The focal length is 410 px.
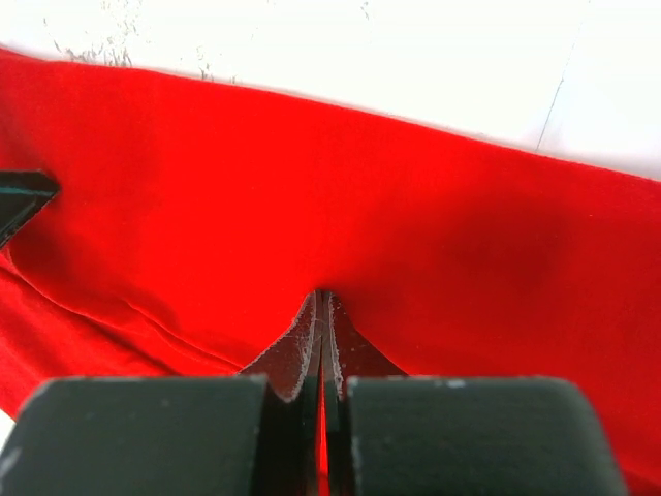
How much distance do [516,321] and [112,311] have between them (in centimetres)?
18.2

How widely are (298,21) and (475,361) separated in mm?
127

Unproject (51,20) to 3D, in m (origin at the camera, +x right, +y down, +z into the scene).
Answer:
(-0.125, -0.103, 0.180)

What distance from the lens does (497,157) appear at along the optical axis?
11.6cm

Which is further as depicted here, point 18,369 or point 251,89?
point 18,369

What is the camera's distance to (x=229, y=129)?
0.150 metres

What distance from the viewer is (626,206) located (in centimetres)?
10.5

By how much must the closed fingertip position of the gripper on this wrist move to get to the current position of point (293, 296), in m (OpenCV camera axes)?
(-0.012, -0.003, 0.007)

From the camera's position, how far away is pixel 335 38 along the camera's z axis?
13.1 cm

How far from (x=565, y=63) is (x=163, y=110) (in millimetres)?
140

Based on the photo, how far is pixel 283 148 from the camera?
0.143 m

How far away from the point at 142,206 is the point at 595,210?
17.1 centimetres

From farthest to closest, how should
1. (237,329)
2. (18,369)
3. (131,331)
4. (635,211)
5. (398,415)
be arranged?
(18,369), (131,331), (237,329), (635,211), (398,415)

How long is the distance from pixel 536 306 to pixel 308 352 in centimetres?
7.4

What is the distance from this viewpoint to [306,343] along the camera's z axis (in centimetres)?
9.7

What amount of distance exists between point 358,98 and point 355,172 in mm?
24

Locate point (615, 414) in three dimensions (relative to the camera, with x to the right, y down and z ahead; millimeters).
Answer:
(86, 49, 119)

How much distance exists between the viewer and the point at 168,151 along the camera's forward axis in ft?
0.542

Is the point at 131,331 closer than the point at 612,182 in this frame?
No

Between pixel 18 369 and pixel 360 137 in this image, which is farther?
pixel 18 369

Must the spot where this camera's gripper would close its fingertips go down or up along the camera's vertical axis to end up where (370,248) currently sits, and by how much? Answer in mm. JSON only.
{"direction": "up", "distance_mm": 21}

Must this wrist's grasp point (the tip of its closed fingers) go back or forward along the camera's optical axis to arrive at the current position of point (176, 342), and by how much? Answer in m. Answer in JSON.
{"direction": "forward", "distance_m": 0.036}

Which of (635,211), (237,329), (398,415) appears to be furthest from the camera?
(237,329)

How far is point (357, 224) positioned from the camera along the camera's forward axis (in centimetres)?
13.9

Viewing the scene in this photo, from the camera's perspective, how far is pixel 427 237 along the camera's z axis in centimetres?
13.0

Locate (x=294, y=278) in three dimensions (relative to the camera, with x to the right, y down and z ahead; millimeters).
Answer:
(-13, 11, 155)

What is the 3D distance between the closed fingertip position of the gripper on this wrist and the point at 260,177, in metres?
0.053
